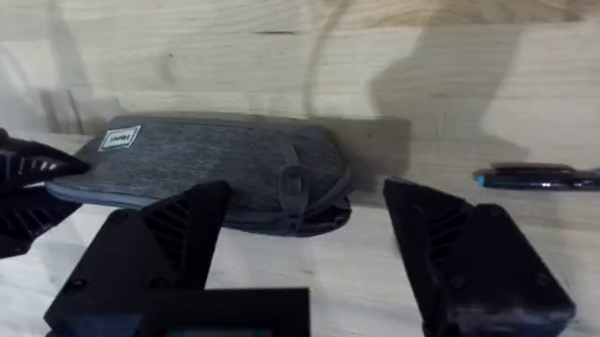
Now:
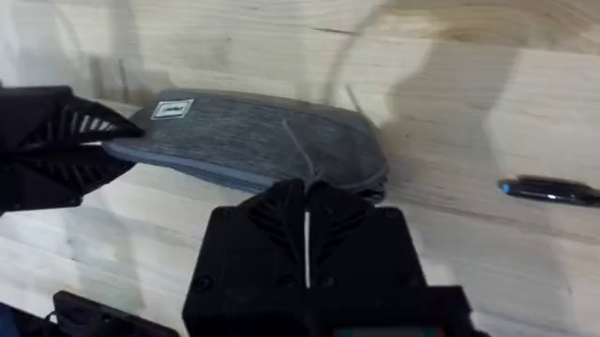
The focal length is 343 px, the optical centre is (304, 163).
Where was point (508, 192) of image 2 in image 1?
[484, 184]
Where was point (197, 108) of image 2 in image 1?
[144, 135]
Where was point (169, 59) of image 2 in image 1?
[116, 84]
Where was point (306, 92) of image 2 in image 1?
[259, 102]
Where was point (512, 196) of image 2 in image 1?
[489, 188]
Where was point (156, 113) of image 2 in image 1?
[103, 144]
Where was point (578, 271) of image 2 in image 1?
[575, 262]
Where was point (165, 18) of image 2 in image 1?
[104, 41]
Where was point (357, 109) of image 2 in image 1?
[315, 115]
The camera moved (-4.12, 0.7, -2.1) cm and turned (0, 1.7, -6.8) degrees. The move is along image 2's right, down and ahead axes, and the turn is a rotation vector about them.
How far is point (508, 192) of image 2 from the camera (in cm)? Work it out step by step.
Same point in image 1: (484, 184)
Lens distortion: small
With the camera's turn undone = (484, 184) rotated by (0, -1.7, 6.8) degrees = (468, 204)
Shift in x = 468 - 508 = -40 px
Pixels from centre = 468 - 304 = 164 px
Depth = (focal length * move right - pixels from centre * move ahead) / shift = (343 * (-4.12) - 164 * (-2.1)) / (-40) = (-1413.16 - (-344.4)) / (-40) = -1068.76 / (-40) = 26.7 cm
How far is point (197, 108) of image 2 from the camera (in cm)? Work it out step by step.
Same point in image 1: (144, 135)
Lens distortion: small
With the camera's turn undone = (144, 135) rotated by (0, -1.7, 6.8) degrees = (136, 115)
Shift in x = 136 - 197 = -61 px
Pixels from centre = 136 - 304 = -168 px
Depth = (focal length * move right - pixels from centre * move ahead) / shift = (343 * (-4.12) - (-168) * (-2.1)) / (-61) = (-1413.16 - 352.8) / (-61) = -1765.96 / (-61) = 29.0 cm
